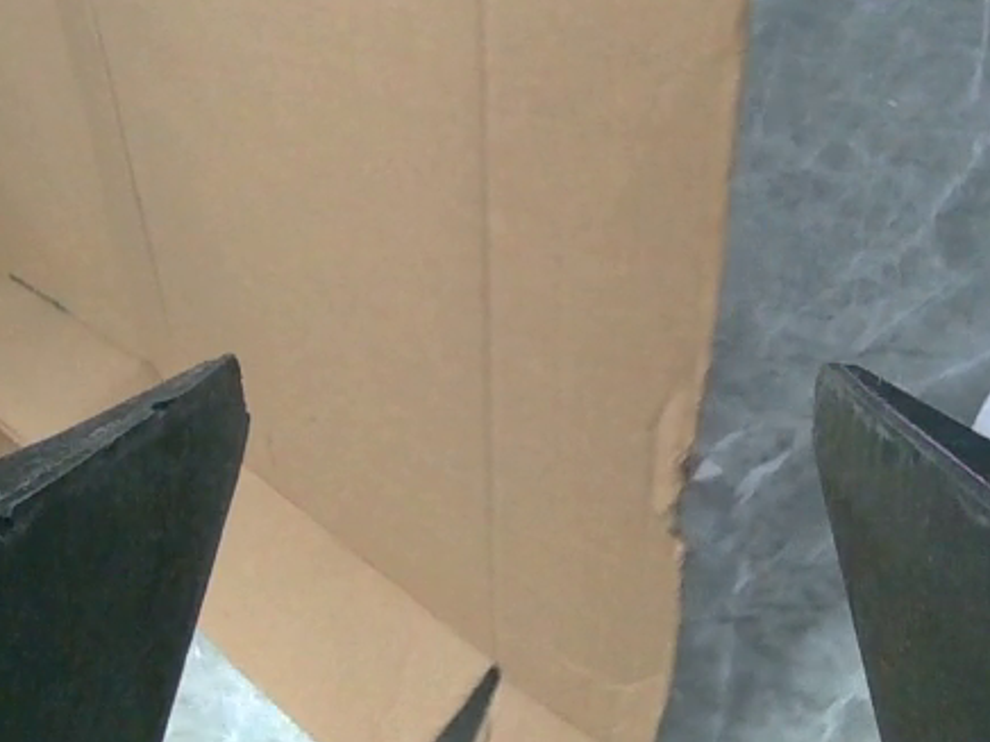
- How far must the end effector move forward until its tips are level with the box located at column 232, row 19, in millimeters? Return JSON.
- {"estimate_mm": 139}
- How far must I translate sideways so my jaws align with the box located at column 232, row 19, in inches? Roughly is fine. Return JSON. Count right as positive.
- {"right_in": -3}
